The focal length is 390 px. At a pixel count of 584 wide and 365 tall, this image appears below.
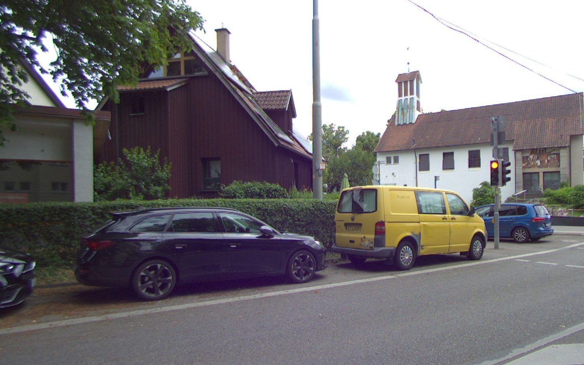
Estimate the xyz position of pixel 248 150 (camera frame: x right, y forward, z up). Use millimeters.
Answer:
(-1776, 16430, 1246)

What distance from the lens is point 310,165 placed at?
1301 centimetres

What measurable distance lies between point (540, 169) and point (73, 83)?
154 ft

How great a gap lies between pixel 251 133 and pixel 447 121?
43.6m

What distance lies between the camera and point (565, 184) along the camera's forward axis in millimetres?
36720

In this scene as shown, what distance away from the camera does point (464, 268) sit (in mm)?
8525

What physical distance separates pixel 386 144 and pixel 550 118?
2029cm

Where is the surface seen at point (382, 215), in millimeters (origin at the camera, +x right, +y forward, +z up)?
(2043, 8650, -718)

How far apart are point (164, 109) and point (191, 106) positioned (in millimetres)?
1436

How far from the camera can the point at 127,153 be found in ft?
53.2

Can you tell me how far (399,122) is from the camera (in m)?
58.2

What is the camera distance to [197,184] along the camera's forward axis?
17079 millimetres

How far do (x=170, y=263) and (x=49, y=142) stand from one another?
28.5 feet

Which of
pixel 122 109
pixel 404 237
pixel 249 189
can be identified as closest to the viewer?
pixel 404 237

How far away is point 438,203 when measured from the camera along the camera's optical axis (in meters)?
9.84

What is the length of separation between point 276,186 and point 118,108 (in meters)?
7.07

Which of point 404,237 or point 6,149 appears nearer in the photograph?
point 404,237

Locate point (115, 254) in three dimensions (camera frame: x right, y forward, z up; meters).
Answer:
(-2.64, 6.07, -1.05)

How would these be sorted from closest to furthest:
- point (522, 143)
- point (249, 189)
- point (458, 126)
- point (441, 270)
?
1. point (441, 270)
2. point (249, 189)
3. point (522, 143)
4. point (458, 126)

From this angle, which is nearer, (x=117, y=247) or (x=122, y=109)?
(x=117, y=247)

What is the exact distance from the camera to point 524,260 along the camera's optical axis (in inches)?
377

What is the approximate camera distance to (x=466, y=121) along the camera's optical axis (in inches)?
2008

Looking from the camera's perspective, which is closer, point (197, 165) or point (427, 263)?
point (427, 263)
